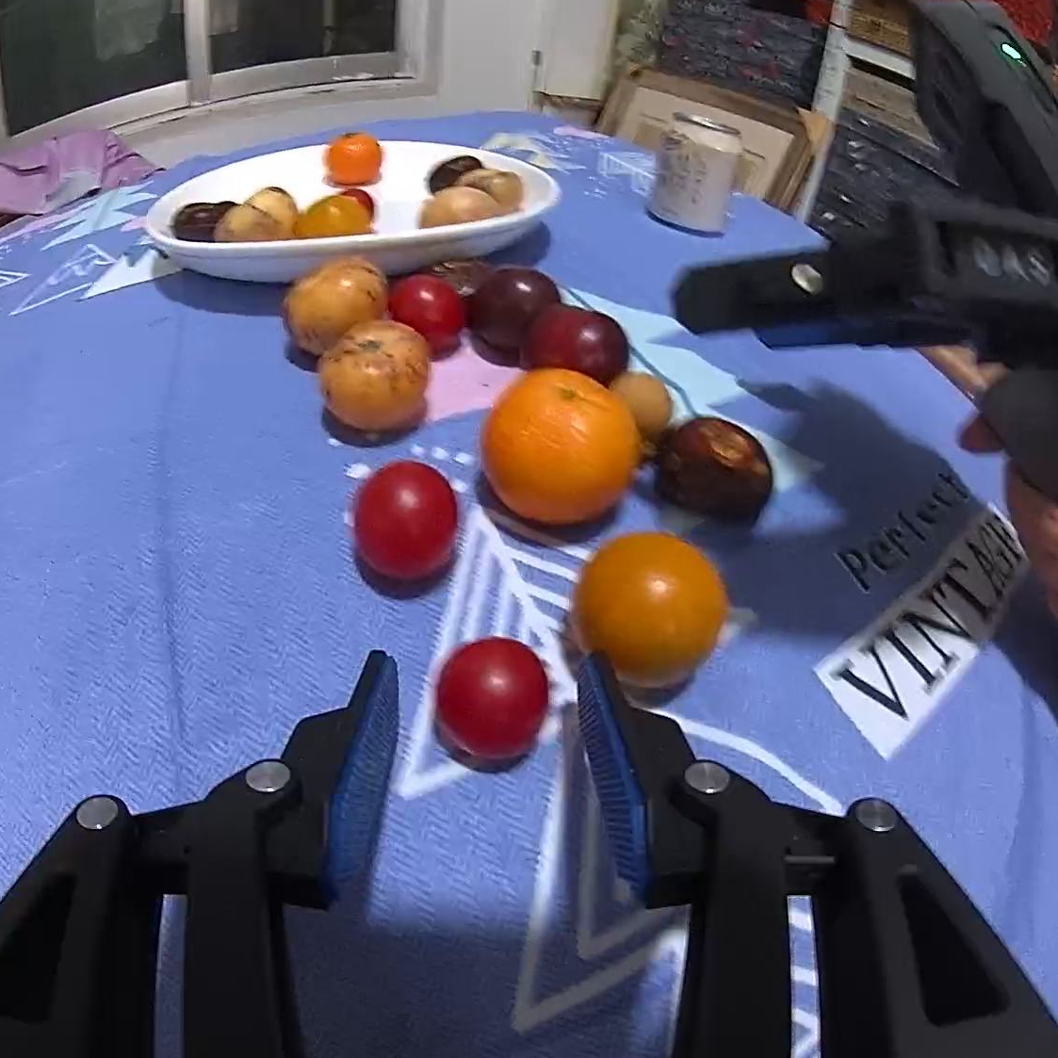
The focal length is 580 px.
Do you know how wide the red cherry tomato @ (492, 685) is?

approx. 24 millimetres

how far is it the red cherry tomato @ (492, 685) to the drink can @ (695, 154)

approx. 403 millimetres

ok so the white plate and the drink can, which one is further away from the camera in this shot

the drink can

